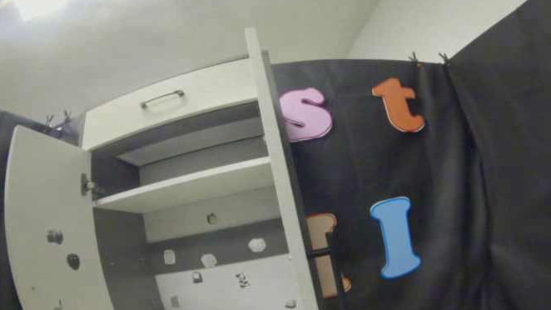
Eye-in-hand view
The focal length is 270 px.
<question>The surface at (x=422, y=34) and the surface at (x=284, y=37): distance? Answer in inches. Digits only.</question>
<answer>52.8</answer>
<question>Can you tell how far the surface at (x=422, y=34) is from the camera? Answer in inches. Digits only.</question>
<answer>55.0</answer>
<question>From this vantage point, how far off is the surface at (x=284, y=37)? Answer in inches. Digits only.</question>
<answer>93.8</answer>
